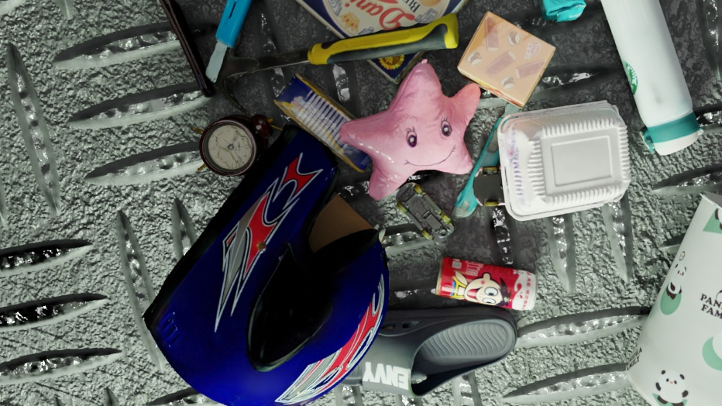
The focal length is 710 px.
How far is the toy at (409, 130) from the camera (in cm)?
87.5
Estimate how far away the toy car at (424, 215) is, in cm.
95.5
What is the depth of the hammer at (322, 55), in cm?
86.7
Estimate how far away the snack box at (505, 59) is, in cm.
88.4
